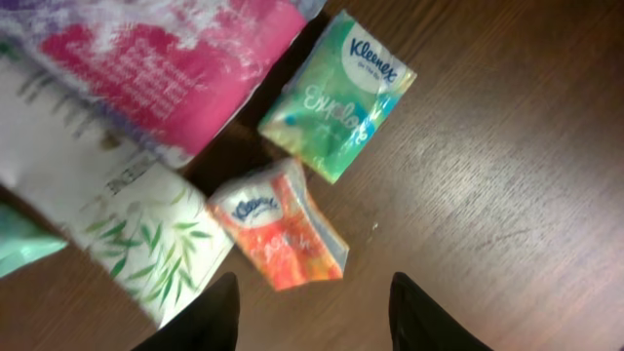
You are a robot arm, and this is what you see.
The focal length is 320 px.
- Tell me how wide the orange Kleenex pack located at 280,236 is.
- 5.1 centimeters
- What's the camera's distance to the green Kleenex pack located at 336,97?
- 15.4 centimeters
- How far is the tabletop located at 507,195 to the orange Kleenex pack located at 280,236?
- 17.5 centimeters
